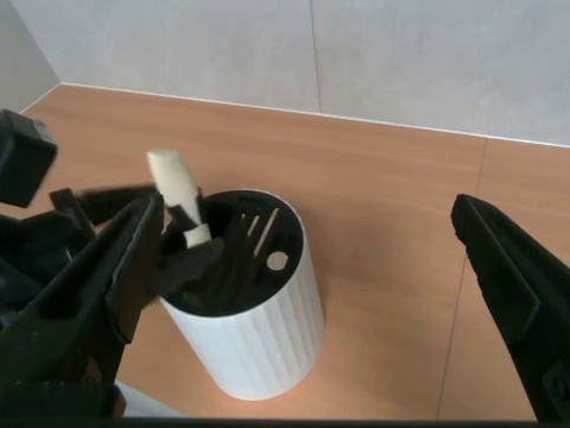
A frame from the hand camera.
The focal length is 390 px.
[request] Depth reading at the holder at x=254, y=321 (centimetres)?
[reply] 31.8 centimetres
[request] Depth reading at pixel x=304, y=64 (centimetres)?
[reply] 72.2 centimetres
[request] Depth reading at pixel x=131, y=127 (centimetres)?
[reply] 88.4 centimetres
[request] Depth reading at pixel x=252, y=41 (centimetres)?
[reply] 72.8 centimetres
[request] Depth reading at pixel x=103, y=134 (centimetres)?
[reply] 88.7 centimetres
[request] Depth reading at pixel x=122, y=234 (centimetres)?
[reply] 9.7 centimetres
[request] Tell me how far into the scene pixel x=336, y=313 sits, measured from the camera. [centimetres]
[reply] 49.8 centimetres
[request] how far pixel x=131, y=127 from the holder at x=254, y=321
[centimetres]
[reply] 71.5 centimetres
